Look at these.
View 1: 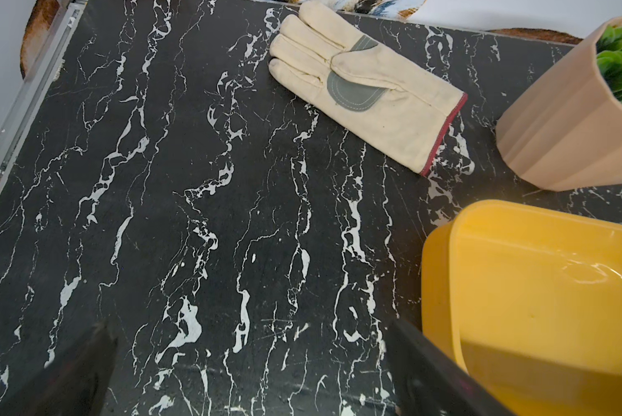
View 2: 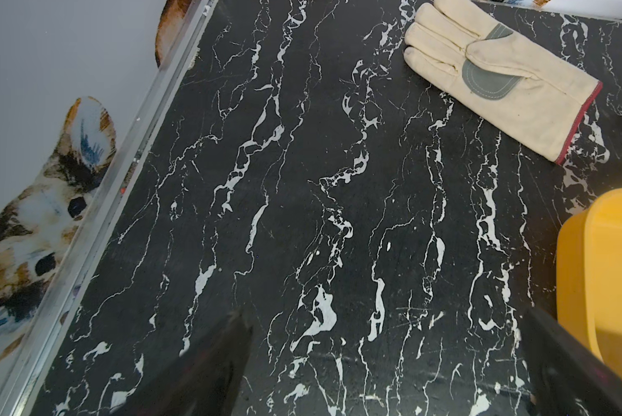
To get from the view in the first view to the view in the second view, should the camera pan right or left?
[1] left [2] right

[1]

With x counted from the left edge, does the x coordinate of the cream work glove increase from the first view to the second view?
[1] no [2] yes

[2]

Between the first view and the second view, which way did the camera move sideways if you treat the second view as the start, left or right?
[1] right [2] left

[1]

